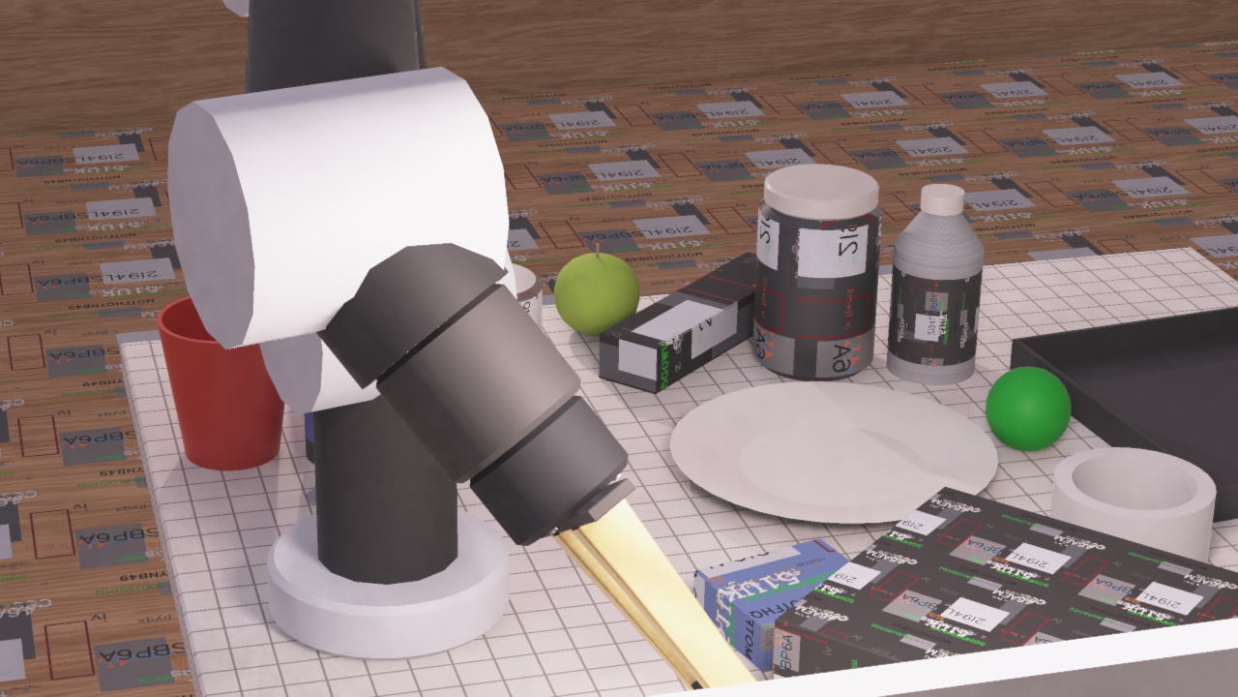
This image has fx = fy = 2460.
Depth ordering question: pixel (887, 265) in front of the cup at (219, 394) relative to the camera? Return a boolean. False
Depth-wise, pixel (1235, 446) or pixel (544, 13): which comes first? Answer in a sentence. Weighing pixel (1235, 446) against pixel (544, 13) for camera distance, the nearer is pixel (1235, 446).
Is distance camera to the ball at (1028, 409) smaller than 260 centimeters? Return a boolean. True
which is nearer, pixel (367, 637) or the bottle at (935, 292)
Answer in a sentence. Weighing pixel (367, 637) against the bottle at (935, 292) for camera distance, the nearer is pixel (367, 637).
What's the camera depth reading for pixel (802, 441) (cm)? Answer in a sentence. Pixel (802, 441) has a depth from the camera of 165 centimeters.
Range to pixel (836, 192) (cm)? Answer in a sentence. Pixel (836, 192) appears at a camera distance of 171 centimeters.
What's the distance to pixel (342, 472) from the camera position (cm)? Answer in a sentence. The picture puts pixel (342, 472) at a depth of 138 centimeters.
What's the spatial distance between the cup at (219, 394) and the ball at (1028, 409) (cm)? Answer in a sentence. The distance of the cup at (219, 394) from the ball at (1028, 409) is about 53 centimeters.
